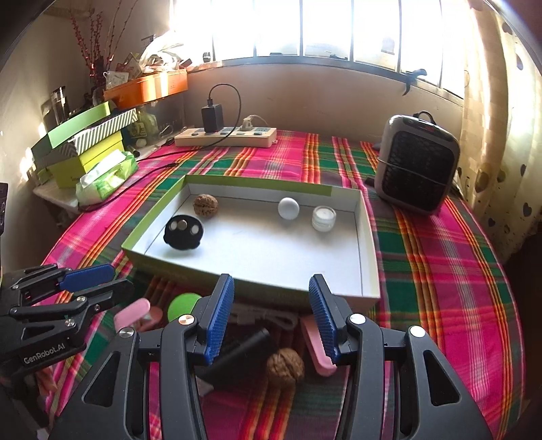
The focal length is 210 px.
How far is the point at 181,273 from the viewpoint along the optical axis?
166 mm

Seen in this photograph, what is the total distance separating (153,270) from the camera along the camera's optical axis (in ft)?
0.598

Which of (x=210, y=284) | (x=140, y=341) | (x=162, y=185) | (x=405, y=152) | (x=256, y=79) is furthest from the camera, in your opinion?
(x=256, y=79)

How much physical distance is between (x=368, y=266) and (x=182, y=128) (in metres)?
0.685

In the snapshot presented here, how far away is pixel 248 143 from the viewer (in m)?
0.429

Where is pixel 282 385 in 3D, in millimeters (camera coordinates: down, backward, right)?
(106, -110, 9)

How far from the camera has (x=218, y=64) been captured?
49.3 cm

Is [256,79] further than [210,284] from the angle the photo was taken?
Yes

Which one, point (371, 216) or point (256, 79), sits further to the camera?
point (256, 79)

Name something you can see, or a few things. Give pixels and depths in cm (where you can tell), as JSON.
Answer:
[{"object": "shallow box lid", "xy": [251, 288], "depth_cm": 15.3}, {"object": "small clear jar", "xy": [324, 218]}, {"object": "white ball", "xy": [288, 208], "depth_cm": 24.1}, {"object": "small heater", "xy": [418, 166], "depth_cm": 21.5}, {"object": "walnut", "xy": [205, 203], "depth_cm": 24.0}, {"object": "green disc", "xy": [183, 305], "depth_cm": 14.0}]

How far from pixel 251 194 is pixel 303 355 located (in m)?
0.203

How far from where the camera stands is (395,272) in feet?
0.623

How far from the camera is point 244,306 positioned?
0.157 m

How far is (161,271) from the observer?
0.582 feet

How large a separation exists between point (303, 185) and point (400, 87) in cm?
47.7

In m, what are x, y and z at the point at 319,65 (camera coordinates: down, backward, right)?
(-0.443, -0.433, 0.138)

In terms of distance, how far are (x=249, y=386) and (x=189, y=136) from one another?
51.2cm

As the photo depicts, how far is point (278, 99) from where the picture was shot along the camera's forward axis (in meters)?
0.524
